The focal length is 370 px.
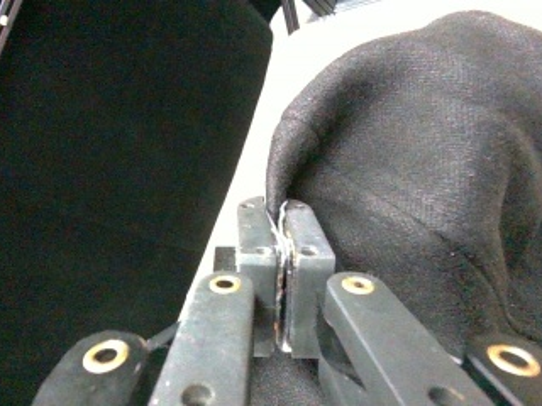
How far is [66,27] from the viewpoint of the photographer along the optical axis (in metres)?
0.971

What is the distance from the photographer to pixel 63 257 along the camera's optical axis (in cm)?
110.7

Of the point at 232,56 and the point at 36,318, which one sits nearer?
the point at 36,318

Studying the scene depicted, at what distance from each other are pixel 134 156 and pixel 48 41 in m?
0.401

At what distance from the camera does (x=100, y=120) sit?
3.562ft

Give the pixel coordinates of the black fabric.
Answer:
(420, 170)

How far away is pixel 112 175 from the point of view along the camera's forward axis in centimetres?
114.5

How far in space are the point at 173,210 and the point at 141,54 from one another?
53.4 centimetres

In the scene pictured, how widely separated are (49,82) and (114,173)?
320 mm

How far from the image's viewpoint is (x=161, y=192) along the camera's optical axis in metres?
1.267

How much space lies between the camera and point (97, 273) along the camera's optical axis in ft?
3.897

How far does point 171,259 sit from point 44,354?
1.689 feet

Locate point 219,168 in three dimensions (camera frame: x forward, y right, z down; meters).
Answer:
(1.400, -0.199, -0.133)

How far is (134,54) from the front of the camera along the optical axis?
1.107 metres

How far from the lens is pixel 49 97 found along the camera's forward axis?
3.217 ft

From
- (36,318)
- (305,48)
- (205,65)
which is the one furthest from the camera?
(205,65)

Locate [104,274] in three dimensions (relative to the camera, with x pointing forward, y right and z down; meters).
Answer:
(1.203, -0.566, 0.245)

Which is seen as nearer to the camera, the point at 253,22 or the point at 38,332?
the point at 38,332
